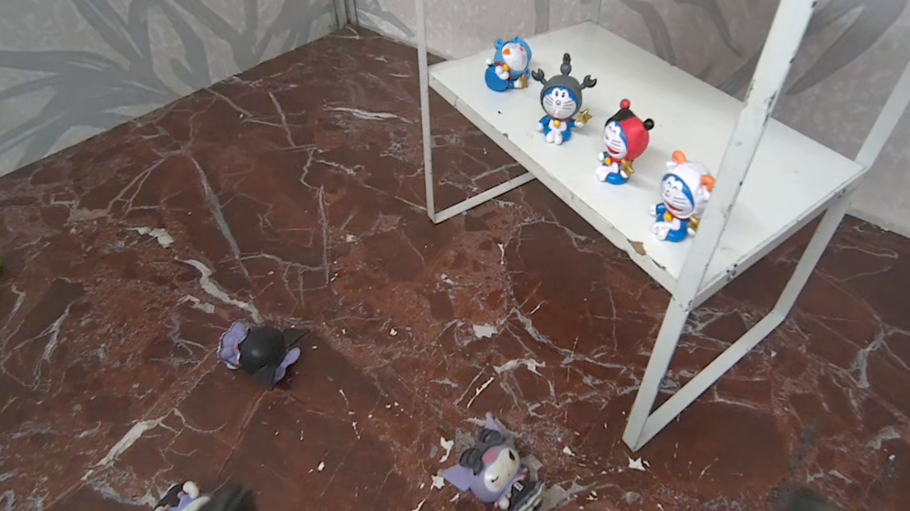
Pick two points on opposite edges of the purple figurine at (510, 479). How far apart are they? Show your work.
Physical size: about 5.6 cm
Edge pixels: (469, 448), (540, 503)
Size in pixels = sqrt((540 - 469)^2 + (503 - 448)^2) = 90 px
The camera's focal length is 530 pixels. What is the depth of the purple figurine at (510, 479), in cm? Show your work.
Distance from the camera = focal length * physical size / size in pixels = 530 * 5.6 / 90 = 33.0 cm
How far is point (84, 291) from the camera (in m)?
0.47
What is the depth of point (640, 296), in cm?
49.7
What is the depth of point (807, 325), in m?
0.48
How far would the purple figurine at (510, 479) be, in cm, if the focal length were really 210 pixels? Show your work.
Distance from the camera = focal length * physical size / size in pixels = 210 * 5.6 / 90 = 13.1 cm
